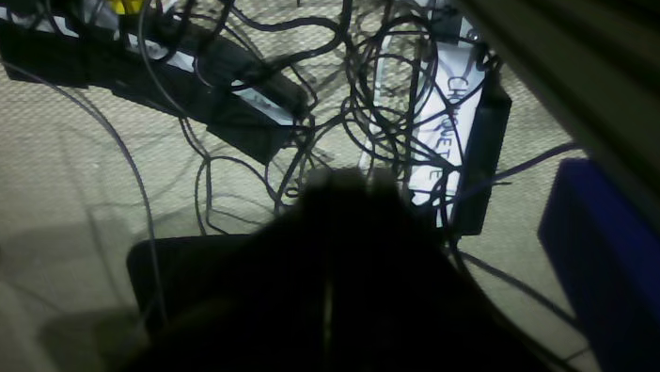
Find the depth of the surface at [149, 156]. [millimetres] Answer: 801 mm
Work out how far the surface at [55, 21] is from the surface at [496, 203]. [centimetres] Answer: 67.9 cm
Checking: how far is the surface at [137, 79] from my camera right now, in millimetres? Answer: 700 mm
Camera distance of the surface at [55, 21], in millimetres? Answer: 654 mm
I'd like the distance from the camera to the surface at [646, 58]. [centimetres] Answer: 21.4 cm
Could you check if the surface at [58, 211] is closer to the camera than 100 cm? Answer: yes
